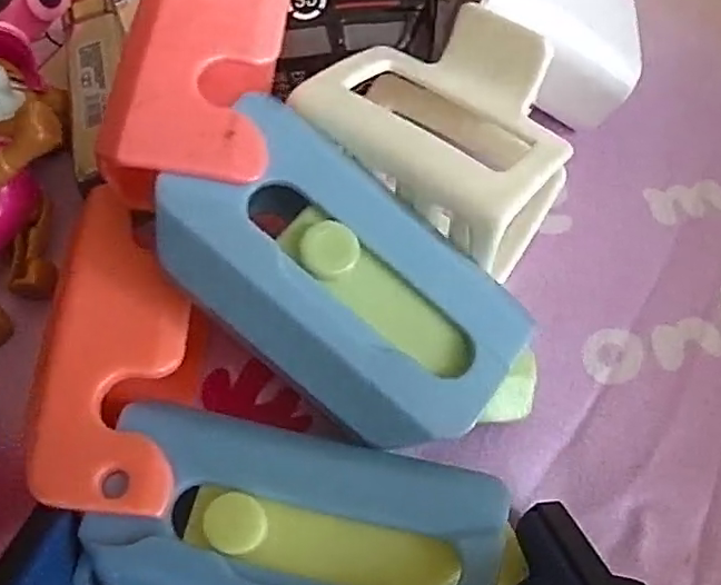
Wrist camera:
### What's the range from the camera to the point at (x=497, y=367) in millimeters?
111 mm

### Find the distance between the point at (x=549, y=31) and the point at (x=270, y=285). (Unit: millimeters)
86 mm

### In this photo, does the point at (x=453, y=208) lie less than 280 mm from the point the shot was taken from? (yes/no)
yes

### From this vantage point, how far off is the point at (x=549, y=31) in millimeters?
139 mm

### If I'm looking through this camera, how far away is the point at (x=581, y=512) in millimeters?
116 mm

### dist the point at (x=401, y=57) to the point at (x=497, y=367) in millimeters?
72 mm

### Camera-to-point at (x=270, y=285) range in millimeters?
107 mm

